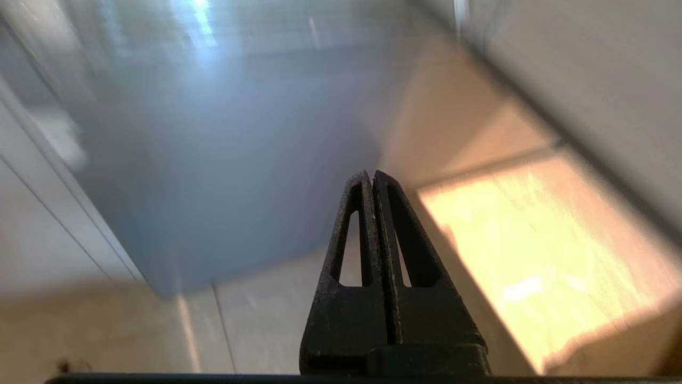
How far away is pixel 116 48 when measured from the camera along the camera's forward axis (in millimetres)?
439

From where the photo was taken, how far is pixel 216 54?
507 mm

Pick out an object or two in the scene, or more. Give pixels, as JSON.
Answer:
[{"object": "sunlit floor", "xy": [538, 250]}]

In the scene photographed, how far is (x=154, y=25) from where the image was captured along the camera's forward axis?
44.4cm

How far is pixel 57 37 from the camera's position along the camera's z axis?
0.399 metres

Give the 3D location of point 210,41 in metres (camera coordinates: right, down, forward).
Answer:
(-0.190, -0.218, 0.490)

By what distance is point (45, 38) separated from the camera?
0.395 meters

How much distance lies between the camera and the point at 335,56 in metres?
0.587

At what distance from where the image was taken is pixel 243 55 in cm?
52.9

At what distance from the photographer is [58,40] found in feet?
1.313
